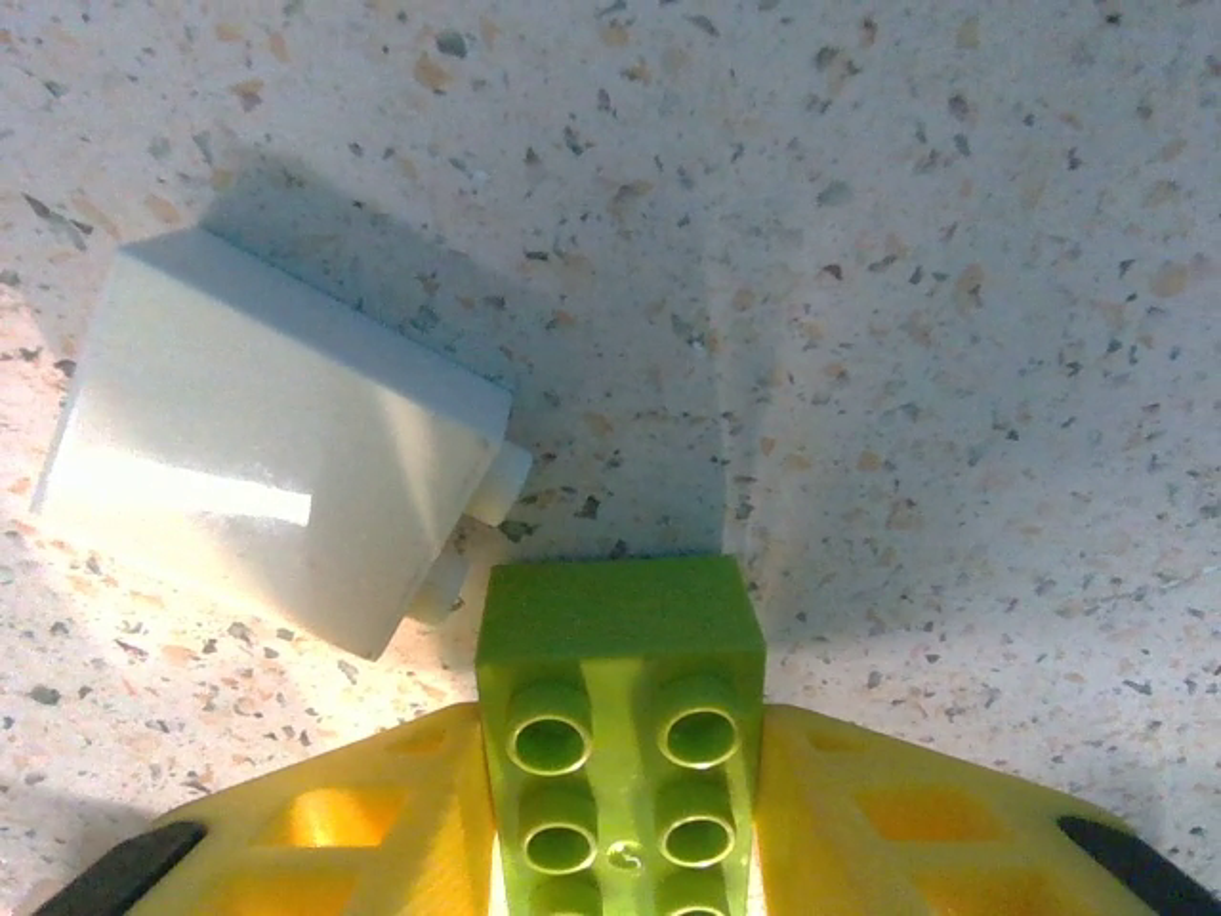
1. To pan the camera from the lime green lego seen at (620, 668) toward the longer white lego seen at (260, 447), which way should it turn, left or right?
left
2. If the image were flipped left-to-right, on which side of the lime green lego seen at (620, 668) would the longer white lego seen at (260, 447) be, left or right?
right
